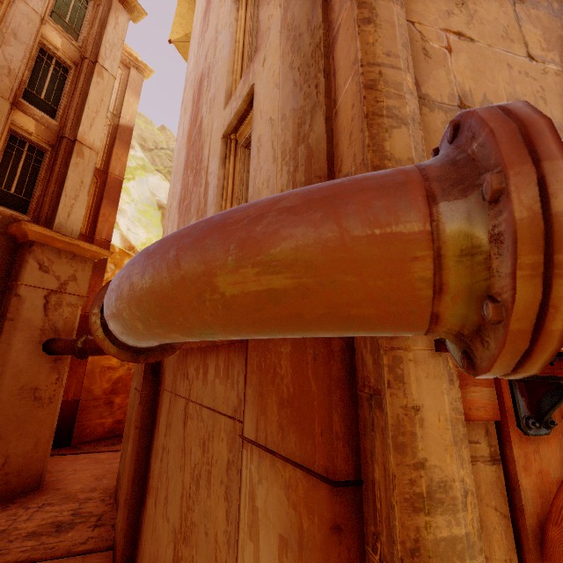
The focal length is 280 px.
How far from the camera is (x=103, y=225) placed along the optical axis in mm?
14695

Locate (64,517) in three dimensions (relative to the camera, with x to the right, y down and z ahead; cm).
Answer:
(-521, 567, 676)

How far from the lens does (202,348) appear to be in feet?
12.7

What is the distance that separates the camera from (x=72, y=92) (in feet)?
35.3

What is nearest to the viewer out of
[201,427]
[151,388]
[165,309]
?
[165,309]

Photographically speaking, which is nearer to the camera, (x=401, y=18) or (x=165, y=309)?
(x=165, y=309)

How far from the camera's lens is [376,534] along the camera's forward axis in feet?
3.94

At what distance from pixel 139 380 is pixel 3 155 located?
8.85 m

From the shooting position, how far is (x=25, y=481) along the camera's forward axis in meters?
7.91

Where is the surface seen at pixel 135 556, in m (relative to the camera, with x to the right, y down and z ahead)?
(-2.66, 5.00, 5.12)

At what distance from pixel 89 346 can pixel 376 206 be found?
983 cm

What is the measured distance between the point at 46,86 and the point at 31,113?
4.97 feet

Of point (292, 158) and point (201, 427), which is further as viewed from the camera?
point (201, 427)

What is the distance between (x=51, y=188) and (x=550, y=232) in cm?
1281

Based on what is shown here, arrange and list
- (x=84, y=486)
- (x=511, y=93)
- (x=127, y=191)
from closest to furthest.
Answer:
(x=511, y=93) < (x=84, y=486) < (x=127, y=191)

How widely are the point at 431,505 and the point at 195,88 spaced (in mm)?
10598

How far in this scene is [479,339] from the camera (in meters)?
0.67

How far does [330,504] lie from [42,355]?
10528 mm

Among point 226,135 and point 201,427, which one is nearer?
point 201,427

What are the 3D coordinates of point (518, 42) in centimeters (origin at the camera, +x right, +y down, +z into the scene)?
(186, -188, 221)

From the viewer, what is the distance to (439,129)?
68.1 inches

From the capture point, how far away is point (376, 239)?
26.9 inches

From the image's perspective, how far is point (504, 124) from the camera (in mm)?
568
